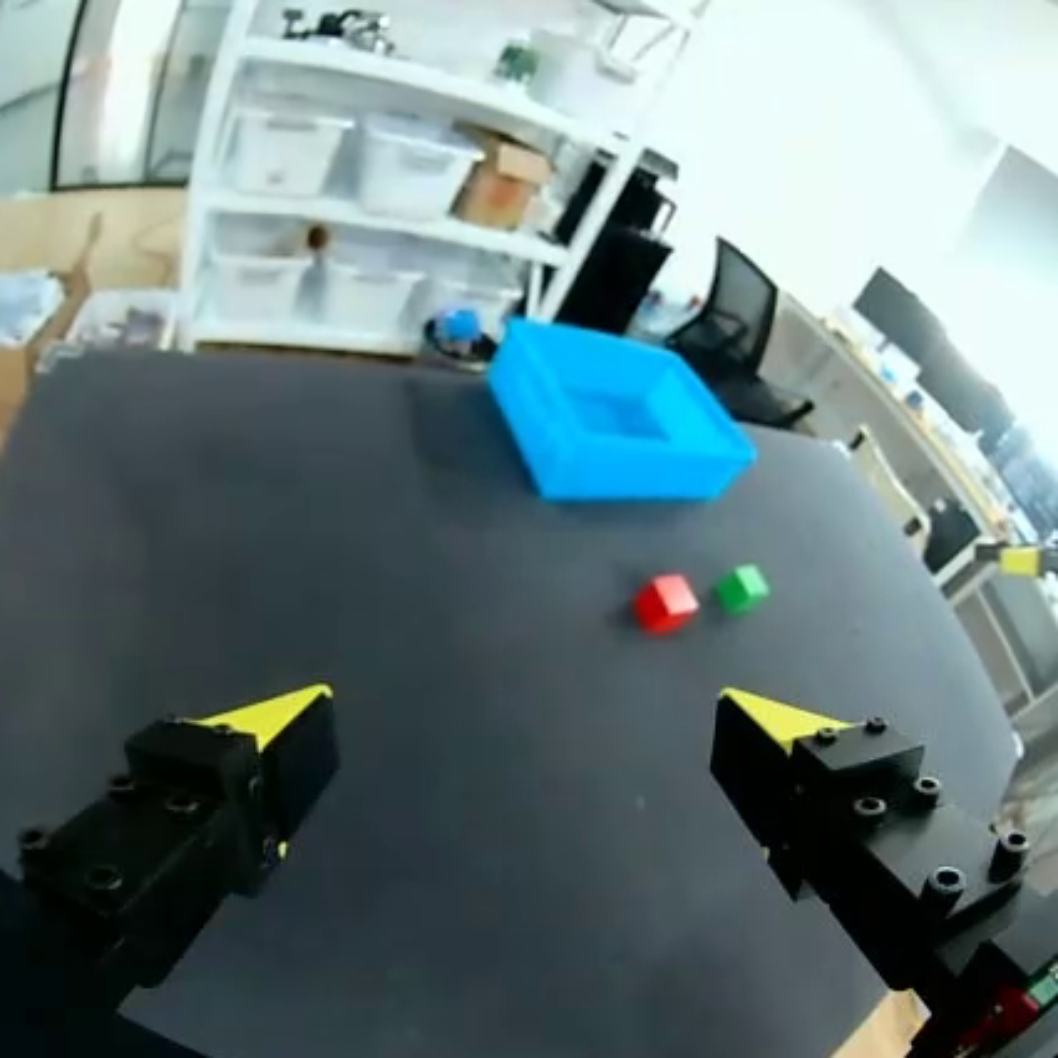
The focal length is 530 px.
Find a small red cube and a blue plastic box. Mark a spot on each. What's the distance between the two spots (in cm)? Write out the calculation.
Small red cube: pixel (664, 604), depth ≈ 36.0 cm
Blue plastic box: pixel (609, 415), depth ≈ 55.3 cm
Offset across the image ≈ 16.6 cm
Depth offset = 55.3 − 36.0 = 19.3 cm
Straight-line distance = √(offset across the image² + depth offset²) = √(16.6² + 19.3²) = 25.5 cm
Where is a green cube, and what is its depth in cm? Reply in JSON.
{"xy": [741, 589], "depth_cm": 41.5}
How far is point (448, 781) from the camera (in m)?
0.239
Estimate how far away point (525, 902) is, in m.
0.207
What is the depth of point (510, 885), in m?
0.211
